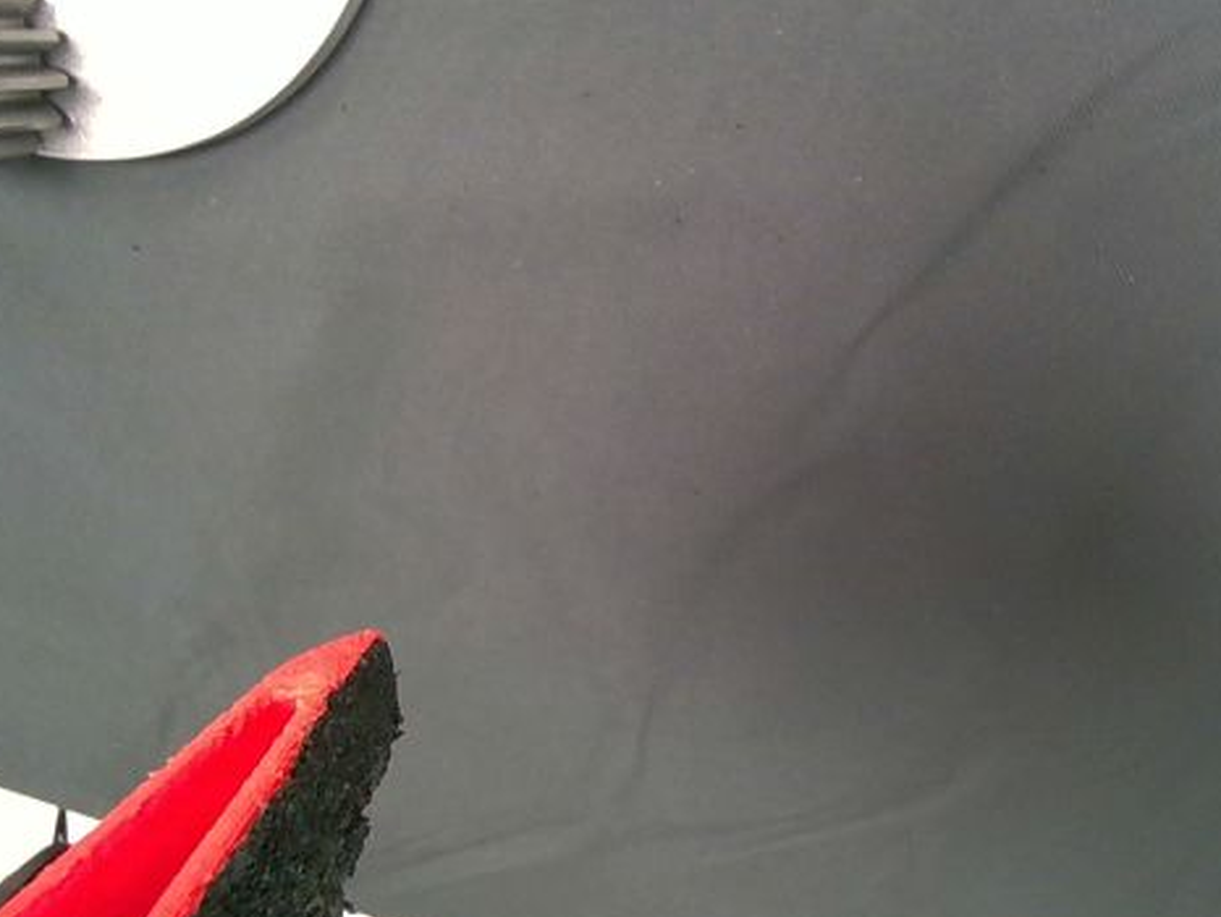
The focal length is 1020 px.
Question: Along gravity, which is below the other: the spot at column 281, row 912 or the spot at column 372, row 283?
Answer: spot at column 372, row 283

